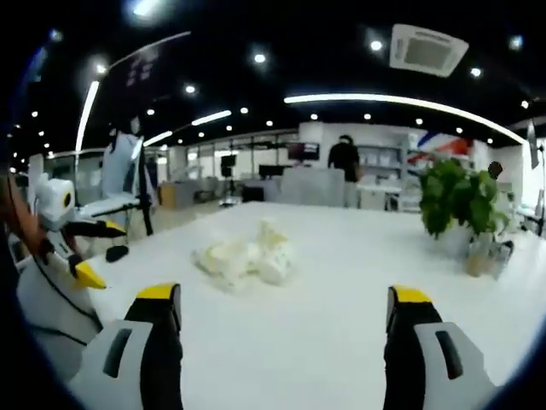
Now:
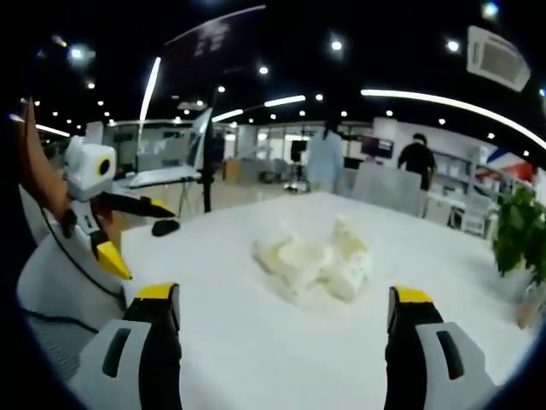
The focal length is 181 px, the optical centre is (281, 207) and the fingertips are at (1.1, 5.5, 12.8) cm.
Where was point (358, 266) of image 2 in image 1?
[280, 254]
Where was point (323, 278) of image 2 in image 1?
[255, 270]
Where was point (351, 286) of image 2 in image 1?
[277, 272]
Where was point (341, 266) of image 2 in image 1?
[267, 257]
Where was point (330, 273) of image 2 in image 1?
[259, 265]
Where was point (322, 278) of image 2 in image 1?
[253, 270]
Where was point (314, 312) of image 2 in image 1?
[250, 297]
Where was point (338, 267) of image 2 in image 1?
[265, 258]
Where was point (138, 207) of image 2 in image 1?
[96, 231]
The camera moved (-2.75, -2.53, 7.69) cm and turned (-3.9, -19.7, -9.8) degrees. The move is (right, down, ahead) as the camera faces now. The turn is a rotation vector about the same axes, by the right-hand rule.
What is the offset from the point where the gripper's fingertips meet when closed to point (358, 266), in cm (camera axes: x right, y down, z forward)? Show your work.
In image 1: (280, 254)
Lens distortion: too large to triangulate
Estimated depth ≈ 28.9 cm
Right of the camera ≈ 13.7 cm
Down from the camera ≈ 10.5 cm
Offset = (right, down, depth) - fingertips = (13.7, 10.5, 28.9) - (1.1, 5.5, 12.8) = (12.6, 5.0, 16.1) cm
Between the fingers? no
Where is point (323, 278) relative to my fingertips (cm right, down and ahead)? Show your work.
In image 1: (255, 270)
Lens distortion: too large to triangulate
Estimated depth ≈ 32.3 cm
Right of the camera ≈ 8.1 cm
Down from the camera ≈ 13.6 cm
Offset = (right, down, depth) - fingertips = (8.1, 13.6, 32.3) - (1.1, 5.5, 12.8) = (7.0, 8.1, 19.5) cm
Between the fingers? no
